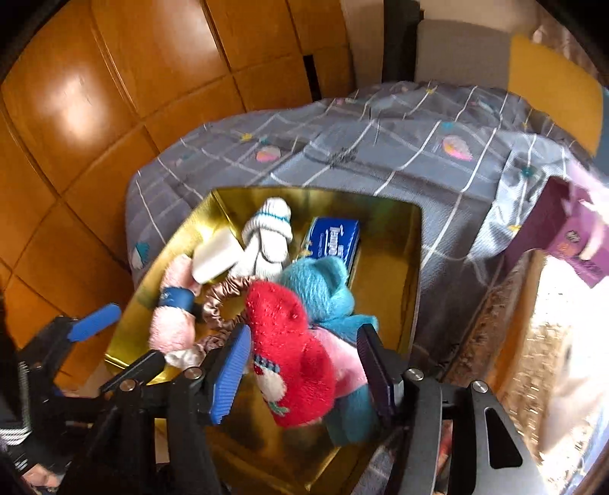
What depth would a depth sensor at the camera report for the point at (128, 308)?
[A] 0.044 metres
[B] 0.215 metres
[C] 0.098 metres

B

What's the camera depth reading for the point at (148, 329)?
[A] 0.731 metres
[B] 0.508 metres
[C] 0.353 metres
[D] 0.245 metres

D

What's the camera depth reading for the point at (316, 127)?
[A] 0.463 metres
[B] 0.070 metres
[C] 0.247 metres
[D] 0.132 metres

A

